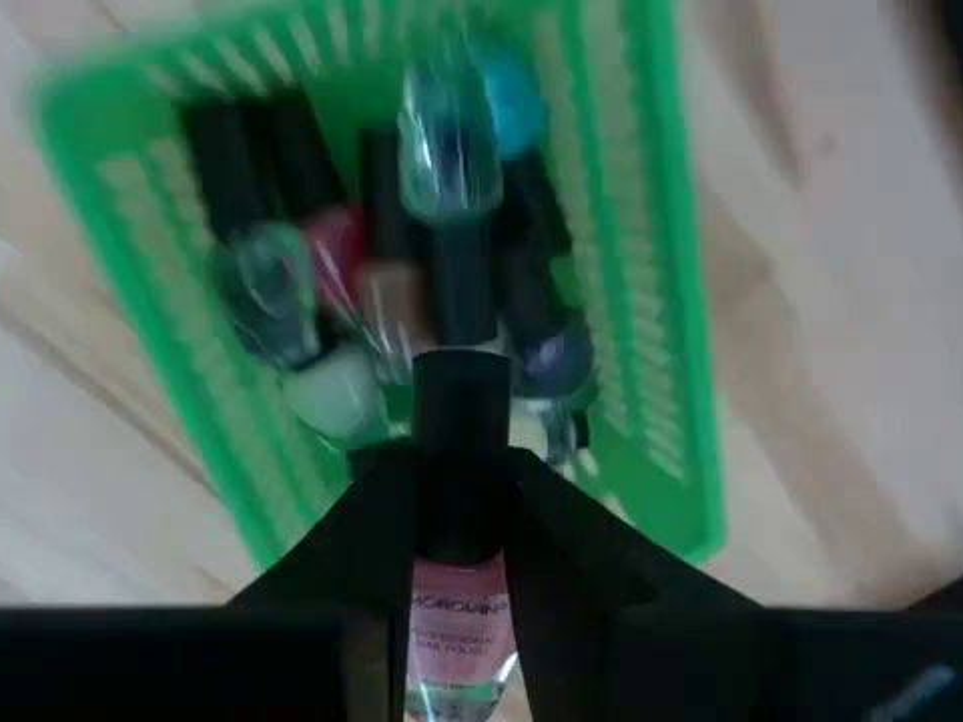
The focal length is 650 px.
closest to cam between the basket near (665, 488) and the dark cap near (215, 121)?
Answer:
dark cap
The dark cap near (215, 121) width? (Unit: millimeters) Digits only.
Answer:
12
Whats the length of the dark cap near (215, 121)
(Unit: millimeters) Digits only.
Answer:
25
